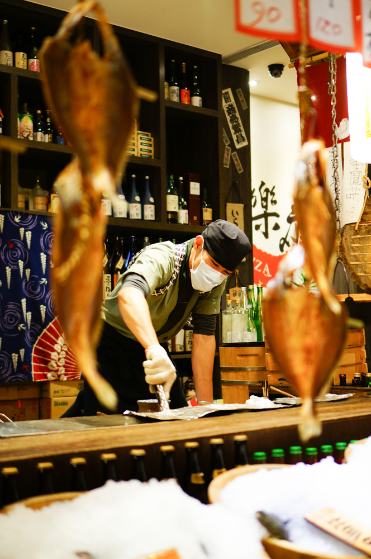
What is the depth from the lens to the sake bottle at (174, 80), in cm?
397.1
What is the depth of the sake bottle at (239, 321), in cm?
367.4
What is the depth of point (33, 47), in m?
3.46
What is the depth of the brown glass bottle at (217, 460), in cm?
123.1
